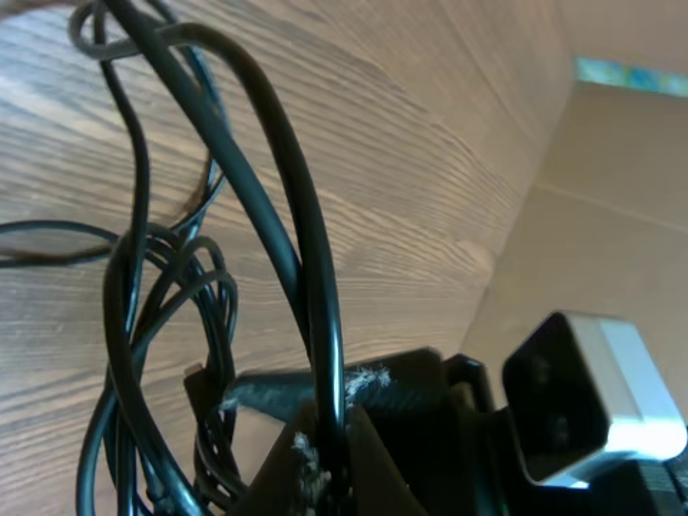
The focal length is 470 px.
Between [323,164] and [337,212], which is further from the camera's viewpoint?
[337,212]

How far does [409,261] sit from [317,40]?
33.5cm

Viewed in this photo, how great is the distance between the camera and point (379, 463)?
0.219ft

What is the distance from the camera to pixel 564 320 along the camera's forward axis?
140 millimetres

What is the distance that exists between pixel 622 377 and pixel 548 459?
3.4cm

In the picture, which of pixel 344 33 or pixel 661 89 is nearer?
pixel 344 33

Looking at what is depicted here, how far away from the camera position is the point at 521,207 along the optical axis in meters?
0.931

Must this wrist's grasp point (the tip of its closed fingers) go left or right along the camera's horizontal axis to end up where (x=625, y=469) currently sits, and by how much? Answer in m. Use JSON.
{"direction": "right", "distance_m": 0.077}

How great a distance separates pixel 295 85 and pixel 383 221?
216 mm

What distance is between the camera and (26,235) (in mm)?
244

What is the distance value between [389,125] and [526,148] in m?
0.451

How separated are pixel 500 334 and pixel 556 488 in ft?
2.762

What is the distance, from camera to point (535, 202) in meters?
0.929

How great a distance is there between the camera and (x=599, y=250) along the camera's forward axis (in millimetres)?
859

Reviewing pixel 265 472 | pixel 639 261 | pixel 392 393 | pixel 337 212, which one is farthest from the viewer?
pixel 639 261

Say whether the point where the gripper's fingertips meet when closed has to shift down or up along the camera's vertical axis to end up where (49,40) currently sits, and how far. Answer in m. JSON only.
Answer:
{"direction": "up", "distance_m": 0.138}

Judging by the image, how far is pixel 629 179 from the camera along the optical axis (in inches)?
33.23

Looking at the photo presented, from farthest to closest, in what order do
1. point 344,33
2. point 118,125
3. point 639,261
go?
point 639,261 → point 344,33 → point 118,125

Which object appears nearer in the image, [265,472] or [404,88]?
[265,472]

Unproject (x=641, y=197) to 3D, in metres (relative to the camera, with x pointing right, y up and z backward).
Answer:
(0.531, 0.109, -0.832)

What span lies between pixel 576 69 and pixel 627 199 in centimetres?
26.2

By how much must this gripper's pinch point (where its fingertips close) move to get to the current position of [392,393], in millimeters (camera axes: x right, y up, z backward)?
(20, -16, -77)

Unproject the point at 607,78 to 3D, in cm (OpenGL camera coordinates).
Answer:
(49.5, 33.9, -87.5)

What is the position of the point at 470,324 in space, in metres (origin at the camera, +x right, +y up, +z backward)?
(0.262, -0.138, -0.965)

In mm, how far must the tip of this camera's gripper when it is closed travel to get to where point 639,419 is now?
83

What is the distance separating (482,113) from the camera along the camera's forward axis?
62.2 centimetres

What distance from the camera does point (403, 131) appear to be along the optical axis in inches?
19.34
